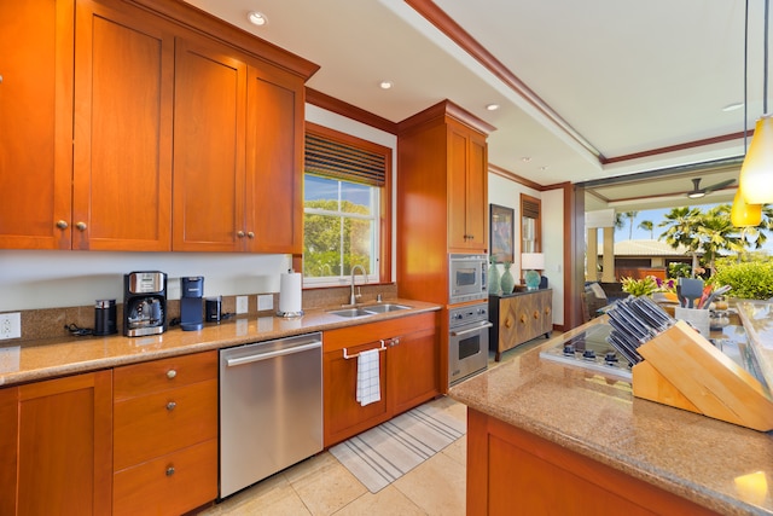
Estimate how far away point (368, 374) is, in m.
2.195
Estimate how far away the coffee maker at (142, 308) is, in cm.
165.1
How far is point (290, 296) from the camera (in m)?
2.213
